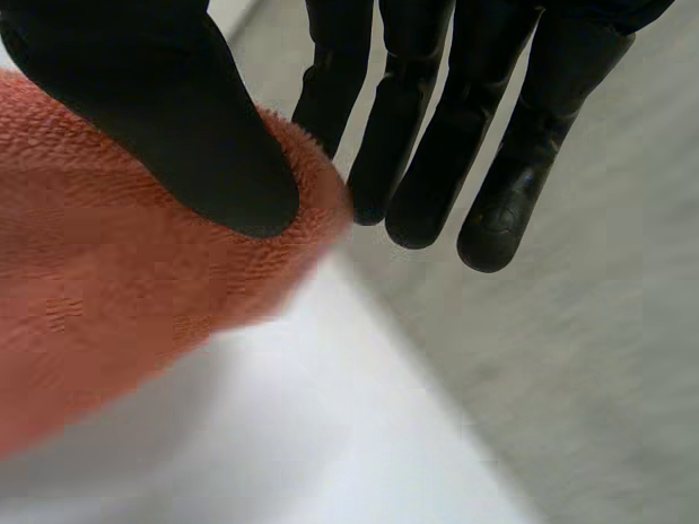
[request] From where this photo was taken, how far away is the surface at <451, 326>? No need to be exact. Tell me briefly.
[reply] The camera is 0.66 m from the surface at <451, 326>.
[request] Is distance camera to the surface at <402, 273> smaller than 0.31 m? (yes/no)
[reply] No
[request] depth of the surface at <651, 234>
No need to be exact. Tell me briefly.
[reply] 0.54 m, roughly.
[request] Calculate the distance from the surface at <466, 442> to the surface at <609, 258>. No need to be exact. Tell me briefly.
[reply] 0.29 m
